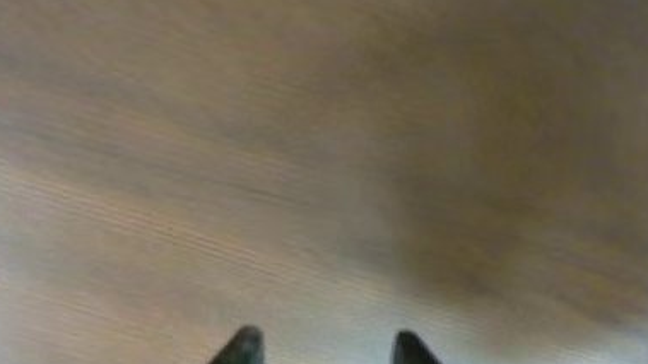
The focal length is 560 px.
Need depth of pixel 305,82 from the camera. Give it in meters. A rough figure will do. 0.24
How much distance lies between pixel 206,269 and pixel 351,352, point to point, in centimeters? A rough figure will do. 8
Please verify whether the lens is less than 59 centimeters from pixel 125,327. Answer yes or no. yes
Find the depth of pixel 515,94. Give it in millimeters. 249
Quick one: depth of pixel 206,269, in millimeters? 250
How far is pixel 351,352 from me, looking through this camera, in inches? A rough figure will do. 11
